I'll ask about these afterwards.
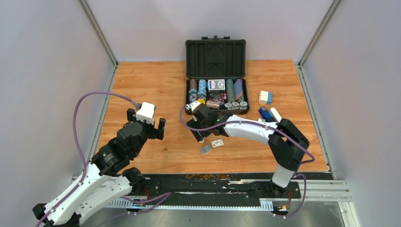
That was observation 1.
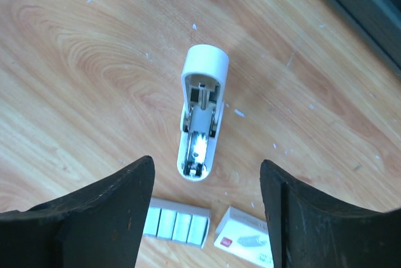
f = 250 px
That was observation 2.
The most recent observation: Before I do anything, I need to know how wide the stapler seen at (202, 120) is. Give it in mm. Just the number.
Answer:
27
